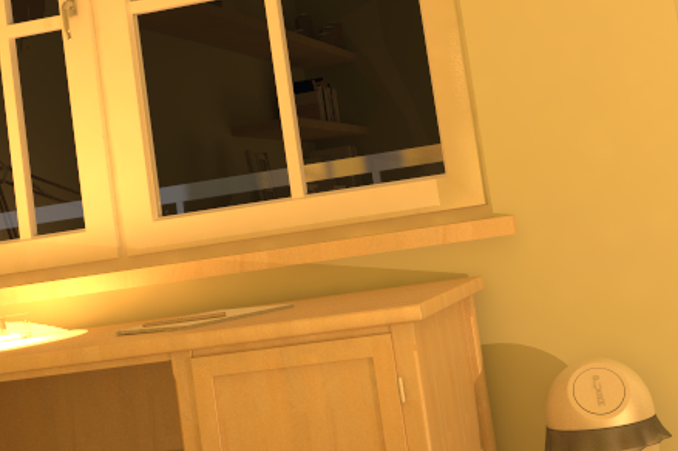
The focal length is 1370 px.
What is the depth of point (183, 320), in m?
2.682
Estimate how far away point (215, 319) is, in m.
2.741
